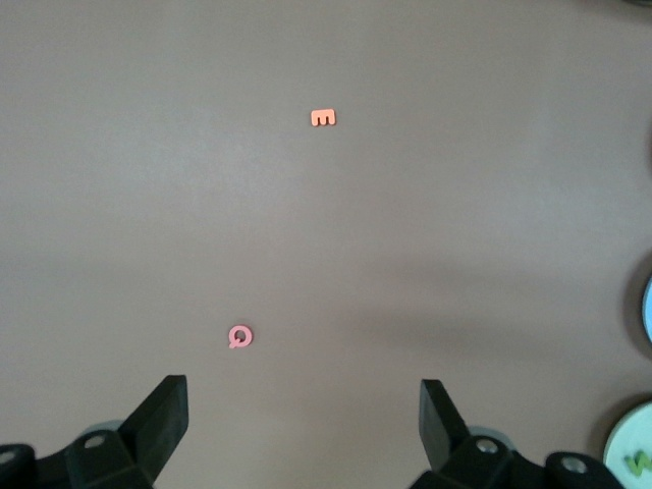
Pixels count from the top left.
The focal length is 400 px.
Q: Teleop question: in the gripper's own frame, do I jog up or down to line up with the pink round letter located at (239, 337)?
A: Down.
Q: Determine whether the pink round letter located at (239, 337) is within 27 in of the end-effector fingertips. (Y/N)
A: Y.
